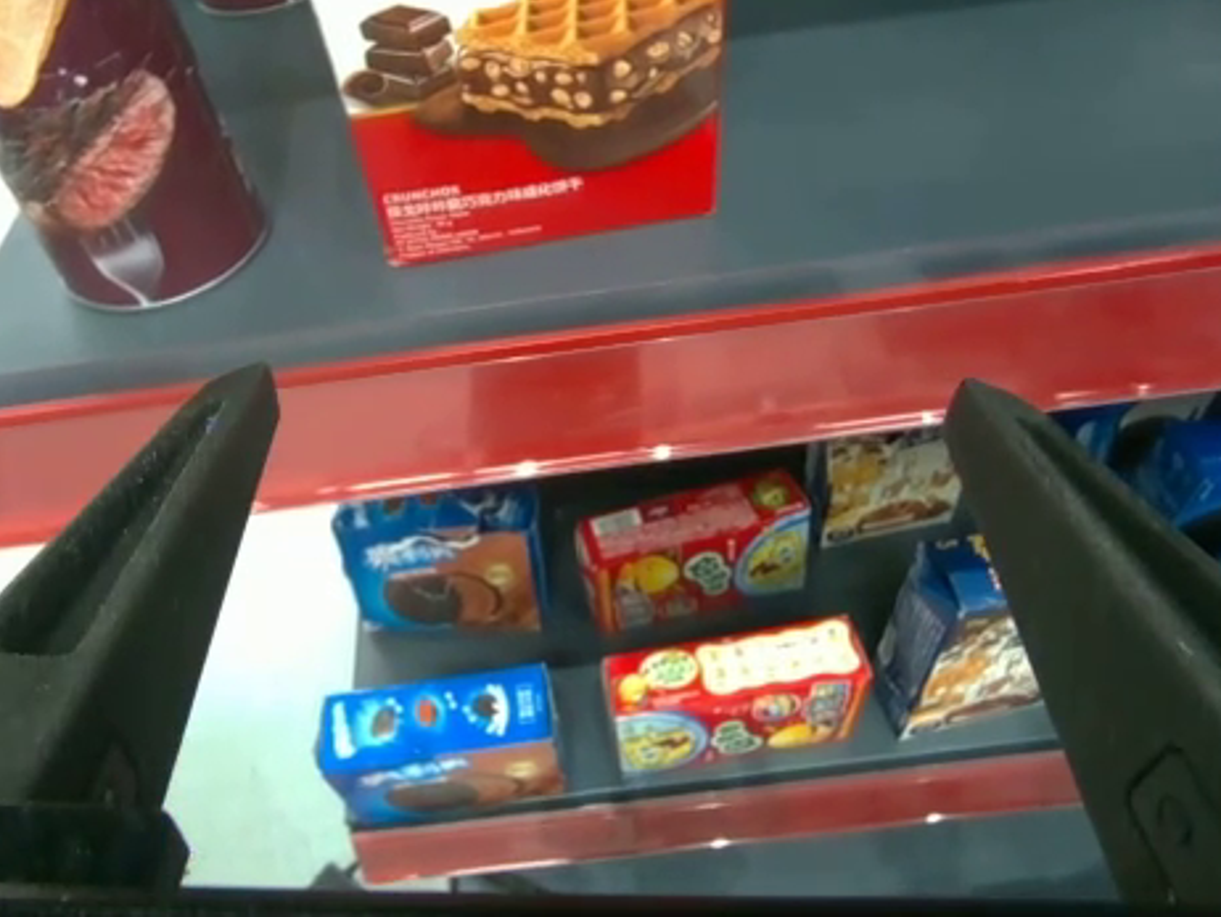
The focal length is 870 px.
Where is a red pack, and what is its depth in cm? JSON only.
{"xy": [733, 696], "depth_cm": 49.2}
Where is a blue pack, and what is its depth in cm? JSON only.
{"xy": [432, 746], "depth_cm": 49.0}
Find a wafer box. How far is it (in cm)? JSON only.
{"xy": [527, 72], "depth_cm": 21.4}
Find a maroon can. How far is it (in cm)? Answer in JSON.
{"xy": [56, 46], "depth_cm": 20.1}
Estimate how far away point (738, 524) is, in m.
0.562
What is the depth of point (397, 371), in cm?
23.5
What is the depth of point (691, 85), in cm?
22.3
